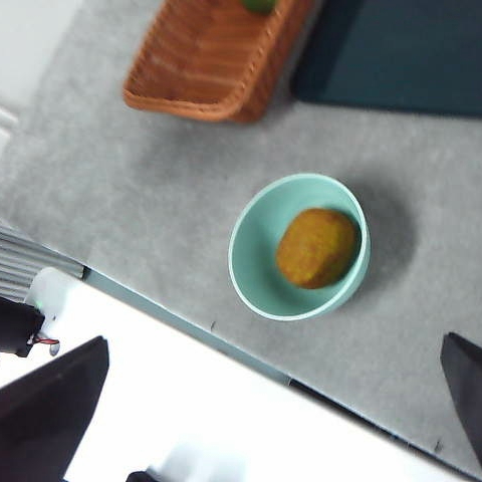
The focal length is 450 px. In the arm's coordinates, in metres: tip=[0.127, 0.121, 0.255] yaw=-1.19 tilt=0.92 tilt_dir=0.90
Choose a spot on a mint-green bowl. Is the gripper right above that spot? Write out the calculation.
Mint-green bowl: pixel (263, 288)
Going straight down, the gripper lands at: (465, 400)
Gap right in the picture ≈ -0.137 m
Gap up in the picture ≈ 0.087 m
Picture right, in the arm's axes = (cos(yaw), sin(yaw)) = (cos(-1.19), sin(-1.19)) = (0.372, -0.928)
Picture up, in the arm's axes = (-sin(yaw), cos(yaw)) = (0.928, 0.372)
Move = gap right · picture right + gap up · picture up = -0.137 · (0.372, -0.928) + 0.087 · (0.928, 0.372) = (0.030, 0.160) m
Target = tip + move = (0.127, 0.121) + (0.030, 0.160) = (0.157, 0.281) m
Length of the move = √(0.030² + 0.160²) = 0.163 m
Lined up (within 0.02 m)? 0.163 ≥ 0.02, so no
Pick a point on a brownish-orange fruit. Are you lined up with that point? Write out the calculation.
Brownish-orange fruit: pixel (317, 246)
Going straight down, the gripper lands at: (465, 400)
Gap right in the picture ≈ -0.081 m
Gap up in the picture ≈ 0.111 m
Picture right, in the arm's axes = (cos(yaw), sin(yaw)) = (cos(-1.19), sin(-1.19)) = (0.372, -0.928)
Picture up, in the arm's axes = (-sin(yaw), cos(yaw)) = (0.928, 0.372)
Move = gap right · picture right + gap up · picture up = -0.081 · (0.372, -0.928) + 0.111 · (0.928, 0.372) = (0.073, 0.116) m
Target = tip + move = (0.127, 0.121) + (0.073, 0.116) = (0.200, 0.237) m
Length of the move = √(0.073² + 0.116²) = 0.137 m
Lined up (within 0.02 m)? 0.137 ≥ 0.02, so no
